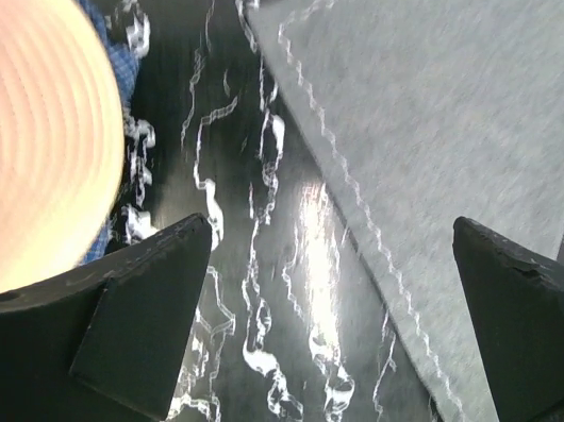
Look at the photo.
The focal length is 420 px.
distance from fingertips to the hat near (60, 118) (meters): 0.144
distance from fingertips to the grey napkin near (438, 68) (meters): 0.263
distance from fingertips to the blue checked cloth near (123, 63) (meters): 0.155
